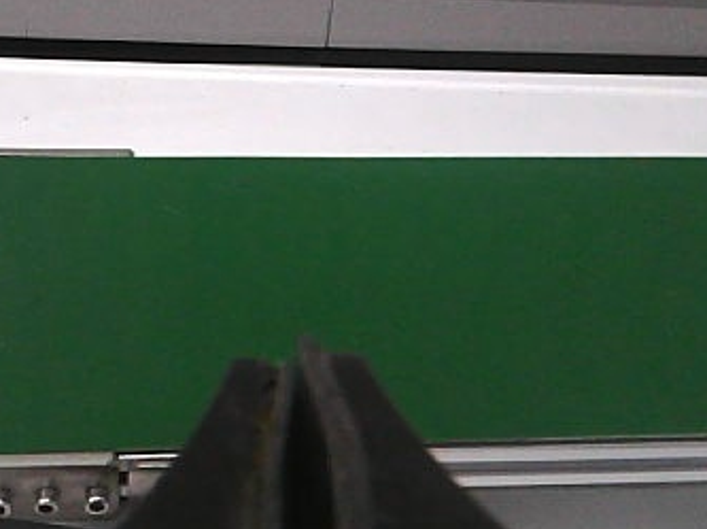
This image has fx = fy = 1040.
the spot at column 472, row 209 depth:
16.7 inches
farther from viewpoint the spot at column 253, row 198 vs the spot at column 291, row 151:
The spot at column 291, row 151
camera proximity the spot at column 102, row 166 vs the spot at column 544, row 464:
The spot at column 544, row 464
